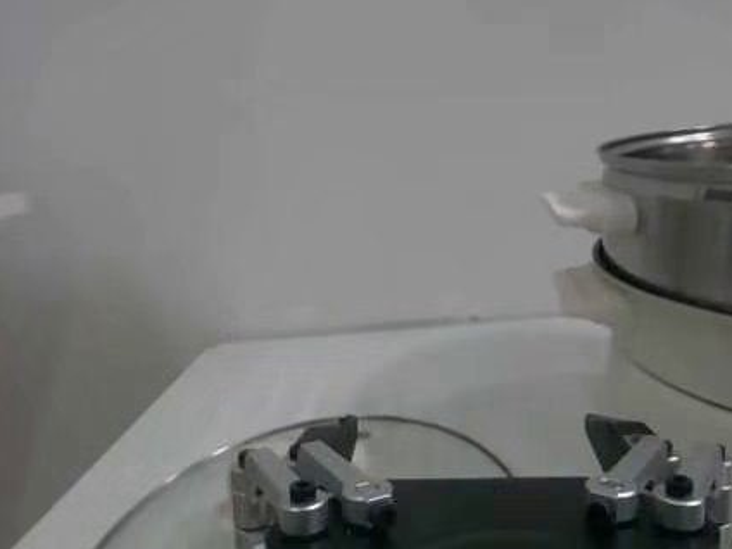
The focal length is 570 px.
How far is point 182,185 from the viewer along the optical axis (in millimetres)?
686

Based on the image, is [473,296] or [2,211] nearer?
[2,211]

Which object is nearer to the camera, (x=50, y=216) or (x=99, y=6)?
(x=99, y=6)

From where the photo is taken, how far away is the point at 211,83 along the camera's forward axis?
64.8cm

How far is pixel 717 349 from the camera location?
0.879ft

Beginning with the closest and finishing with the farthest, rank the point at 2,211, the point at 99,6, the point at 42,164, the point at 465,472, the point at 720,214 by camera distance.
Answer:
1. the point at 720,214
2. the point at 465,472
3. the point at 2,211
4. the point at 99,6
5. the point at 42,164

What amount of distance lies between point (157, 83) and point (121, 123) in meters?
0.063

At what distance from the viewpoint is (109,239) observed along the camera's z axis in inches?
28.22

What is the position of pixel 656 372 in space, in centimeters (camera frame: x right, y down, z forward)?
(17.1, 5.7, 31.1)

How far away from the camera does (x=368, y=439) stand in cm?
46.2

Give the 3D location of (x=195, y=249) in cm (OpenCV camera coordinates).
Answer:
(-19.8, -2.9, 70.6)

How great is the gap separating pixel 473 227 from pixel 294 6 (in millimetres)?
302

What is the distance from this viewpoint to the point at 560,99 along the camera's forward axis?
0.599m

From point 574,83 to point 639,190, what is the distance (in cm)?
34.5

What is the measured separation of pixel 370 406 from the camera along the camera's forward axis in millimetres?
525

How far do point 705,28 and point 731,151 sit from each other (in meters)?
0.217

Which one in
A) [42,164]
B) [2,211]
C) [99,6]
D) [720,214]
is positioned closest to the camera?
[720,214]

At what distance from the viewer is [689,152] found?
423 mm

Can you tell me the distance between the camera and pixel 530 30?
584mm

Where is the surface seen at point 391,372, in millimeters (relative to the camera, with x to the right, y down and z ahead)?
(27, 101, 585)

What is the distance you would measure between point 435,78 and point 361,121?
0.094m

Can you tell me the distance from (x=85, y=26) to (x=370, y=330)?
0.448 meters
